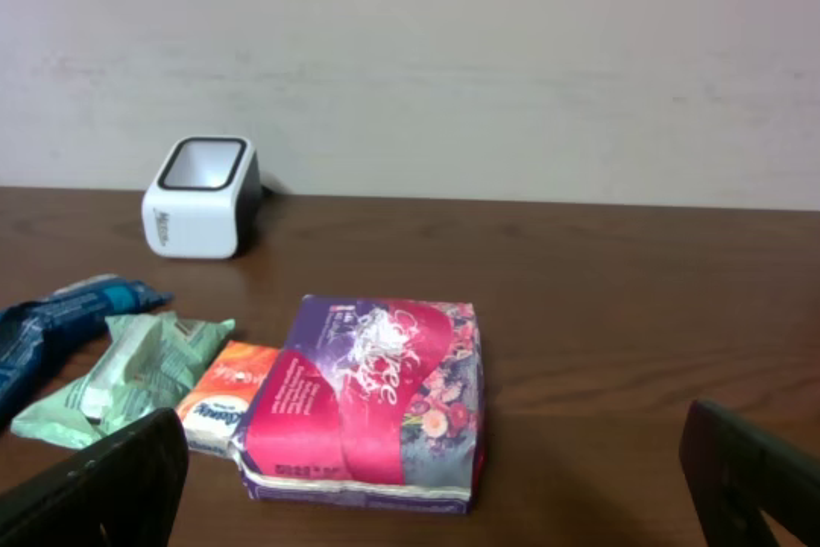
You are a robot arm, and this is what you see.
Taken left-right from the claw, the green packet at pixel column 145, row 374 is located seven inches to the left.
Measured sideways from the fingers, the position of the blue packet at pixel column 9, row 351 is ten inches to the left.
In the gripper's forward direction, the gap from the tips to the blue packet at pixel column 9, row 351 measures seven inches.
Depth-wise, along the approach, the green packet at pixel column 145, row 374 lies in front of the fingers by six inches.
